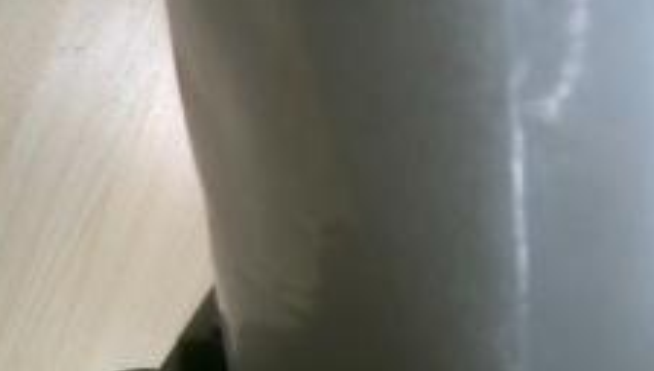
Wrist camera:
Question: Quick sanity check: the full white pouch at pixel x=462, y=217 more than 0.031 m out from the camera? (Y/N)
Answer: Y

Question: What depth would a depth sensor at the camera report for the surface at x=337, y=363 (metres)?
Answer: 0.063 m

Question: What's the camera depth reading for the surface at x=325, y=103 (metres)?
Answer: 0.058 m

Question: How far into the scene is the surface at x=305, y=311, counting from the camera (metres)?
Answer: 0.064 m

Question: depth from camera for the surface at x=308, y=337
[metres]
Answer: 0.064 m

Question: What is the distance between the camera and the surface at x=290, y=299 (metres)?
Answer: 0.064 m

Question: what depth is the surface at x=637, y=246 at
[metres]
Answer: 0.059 m

